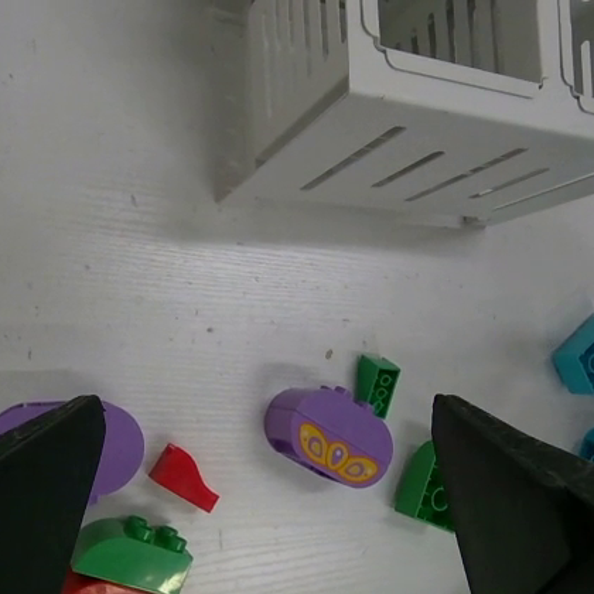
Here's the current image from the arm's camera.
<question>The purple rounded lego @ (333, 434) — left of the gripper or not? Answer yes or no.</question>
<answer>No.</answer>
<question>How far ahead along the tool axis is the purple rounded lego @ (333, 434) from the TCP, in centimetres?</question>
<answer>Around 5.8 centimetres.</answer>
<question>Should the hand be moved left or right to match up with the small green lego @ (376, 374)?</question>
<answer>Right.</answer>
